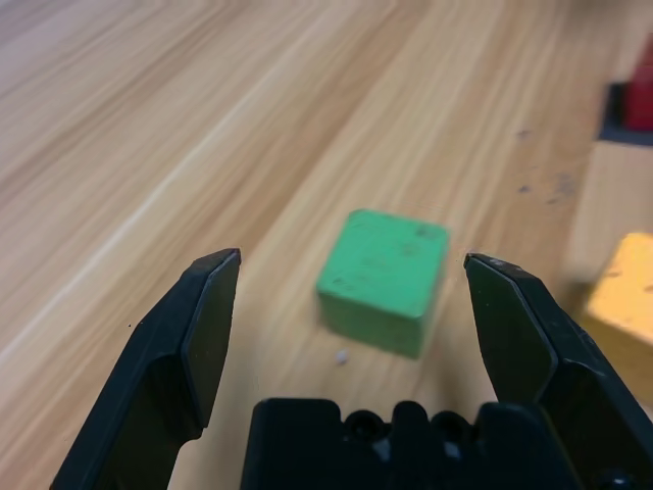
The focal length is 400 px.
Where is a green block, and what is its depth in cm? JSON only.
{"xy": [378, 283], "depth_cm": 13.7}
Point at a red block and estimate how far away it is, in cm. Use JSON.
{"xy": [636, 123], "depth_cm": 20.9}
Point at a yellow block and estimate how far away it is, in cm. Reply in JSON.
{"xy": [617, 315], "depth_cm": 11.8}
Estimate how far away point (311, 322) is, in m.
0.177
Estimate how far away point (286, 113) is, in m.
0.278
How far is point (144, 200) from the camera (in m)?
0.249
